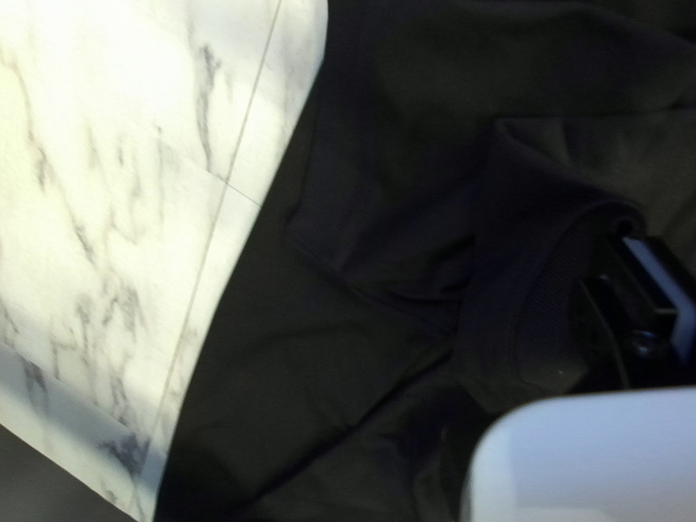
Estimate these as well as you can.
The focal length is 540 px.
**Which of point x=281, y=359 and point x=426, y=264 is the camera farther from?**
point x=281, y=359

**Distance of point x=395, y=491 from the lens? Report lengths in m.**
around 0.381 m

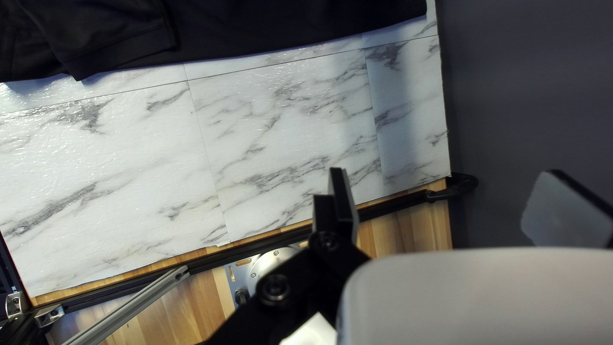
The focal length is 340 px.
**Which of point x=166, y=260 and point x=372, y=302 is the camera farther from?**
point x=166, y=260

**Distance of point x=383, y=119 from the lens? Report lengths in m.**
around 0.625 m

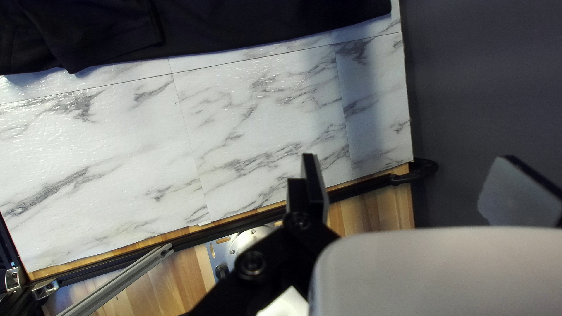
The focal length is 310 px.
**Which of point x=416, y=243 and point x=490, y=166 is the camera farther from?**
point x=490, y=166

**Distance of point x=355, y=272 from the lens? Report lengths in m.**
around 0.070 m

